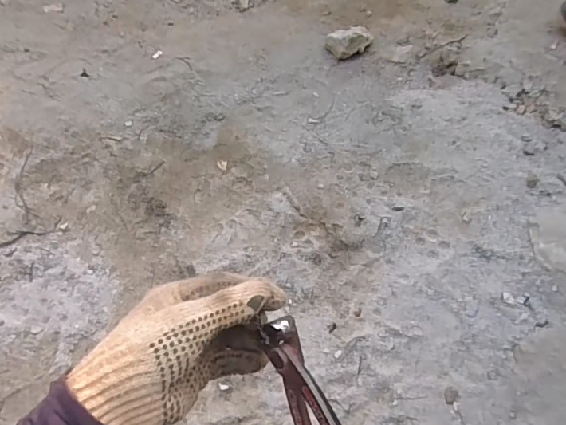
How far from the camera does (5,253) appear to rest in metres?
0.81

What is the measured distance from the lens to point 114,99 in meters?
1.01

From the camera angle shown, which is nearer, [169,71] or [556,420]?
[556,420]

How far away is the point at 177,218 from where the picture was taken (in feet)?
2.76

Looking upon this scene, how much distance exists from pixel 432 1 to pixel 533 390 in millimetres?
962

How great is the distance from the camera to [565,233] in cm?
75.2

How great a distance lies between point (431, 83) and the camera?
40.34 inches

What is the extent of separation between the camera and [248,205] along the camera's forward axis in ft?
2.82

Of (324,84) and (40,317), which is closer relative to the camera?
(40,317)

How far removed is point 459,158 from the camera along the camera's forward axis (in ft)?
2.92

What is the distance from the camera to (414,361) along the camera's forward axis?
27.44 inches

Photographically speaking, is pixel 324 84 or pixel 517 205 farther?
pixel 324 84

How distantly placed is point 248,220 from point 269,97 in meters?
0.33

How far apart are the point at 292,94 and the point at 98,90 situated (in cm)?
42.5

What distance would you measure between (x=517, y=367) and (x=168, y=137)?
0.75m

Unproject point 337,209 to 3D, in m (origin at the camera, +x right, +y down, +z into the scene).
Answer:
(0.099, -0.006, 0.847)

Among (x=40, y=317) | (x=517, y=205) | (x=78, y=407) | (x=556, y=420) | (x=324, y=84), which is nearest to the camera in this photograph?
(x=78, y=407)

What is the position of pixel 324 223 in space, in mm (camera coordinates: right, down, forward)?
(75, 20, 831)

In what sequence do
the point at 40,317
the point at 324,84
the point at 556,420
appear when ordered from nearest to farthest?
the point at 556,420, the point at 40,317, the point at 324,84

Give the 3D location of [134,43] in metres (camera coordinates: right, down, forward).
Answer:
(-0.363, -0.413, 1.141)

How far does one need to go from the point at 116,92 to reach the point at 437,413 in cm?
87.9

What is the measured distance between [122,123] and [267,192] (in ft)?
1.17

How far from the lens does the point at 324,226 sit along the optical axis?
0.83m
